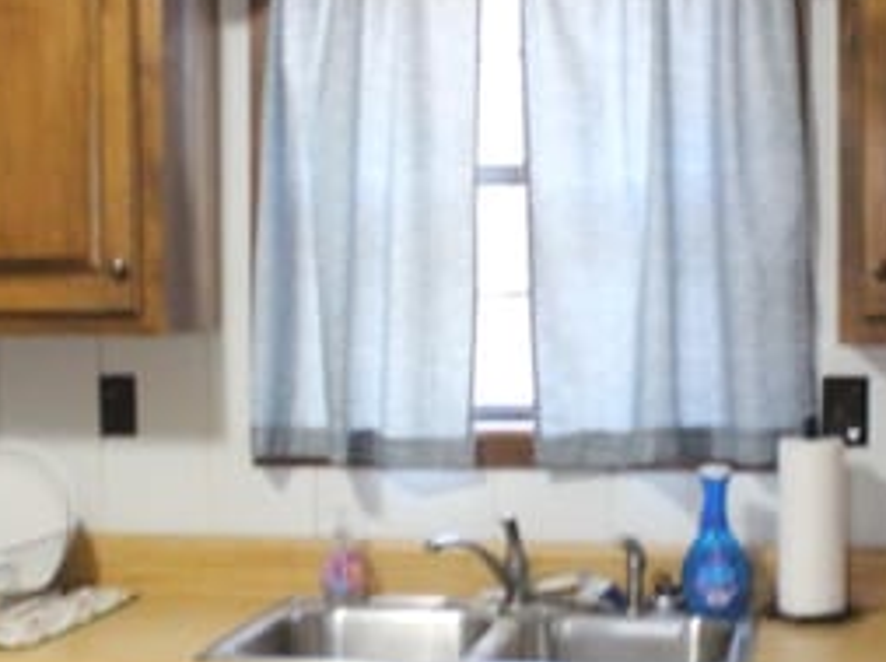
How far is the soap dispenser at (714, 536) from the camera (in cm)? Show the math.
Edges: (716, 466), (716, 618)
Actual size ≈ 25.1 cm
Apparent size = 618 − 466 = 152 px
Focal length ≈ 1540 px
Depth = focal length × actual size ÷ apparent size = 1540 × 25.1 ÷ 152 = 254.3 cm
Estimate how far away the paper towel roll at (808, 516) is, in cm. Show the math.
Edges: (812, 436), (811, 621)
Actual size ≈ 30.3 cm
Apparent size = √((812 − 811)² + (621 − 436)²) = 185 px
Depth = focal length × actual size ÷ apparent size = 1540 × 30.3 ÷ 185 = 252.2 cm
